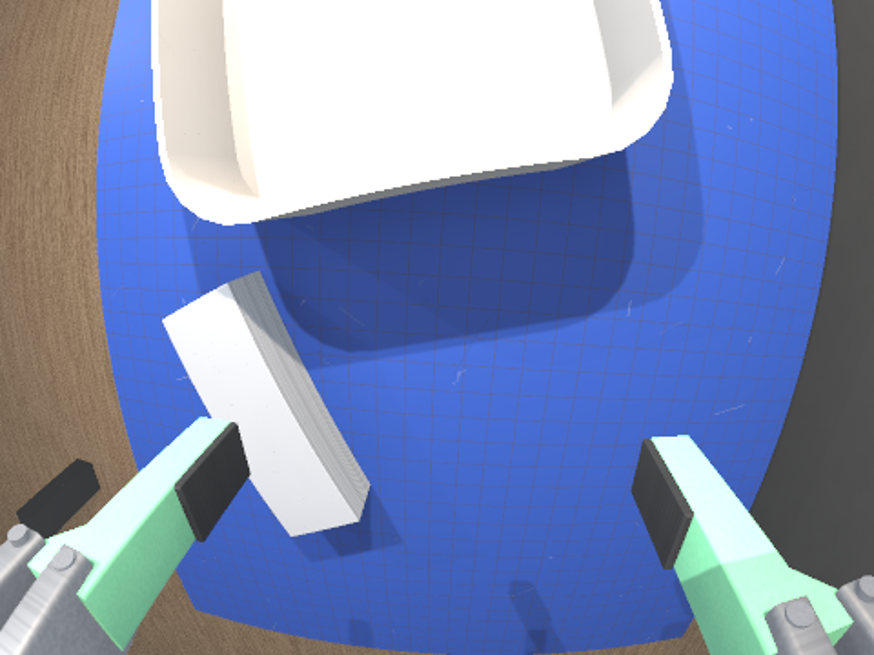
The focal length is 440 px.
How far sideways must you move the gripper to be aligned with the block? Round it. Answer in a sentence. Taken left-right from the claw, the block is located 4 inches to the left.
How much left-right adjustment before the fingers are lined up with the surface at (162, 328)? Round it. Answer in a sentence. The off-center distance of the surface at (162, 328) from the gripper centerline is 8 inches to the left.
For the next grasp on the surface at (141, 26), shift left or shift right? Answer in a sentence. From the hand's current position, the surface at (141, 26) is to the left.
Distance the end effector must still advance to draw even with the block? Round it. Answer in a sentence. Ignoring sideways offset, the block is ahead of the fingertips along the approach axis by 4 inches.
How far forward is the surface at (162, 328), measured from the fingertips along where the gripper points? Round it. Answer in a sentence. The axial distance from the jaws to the surface at (162, 328) is 6 inches.
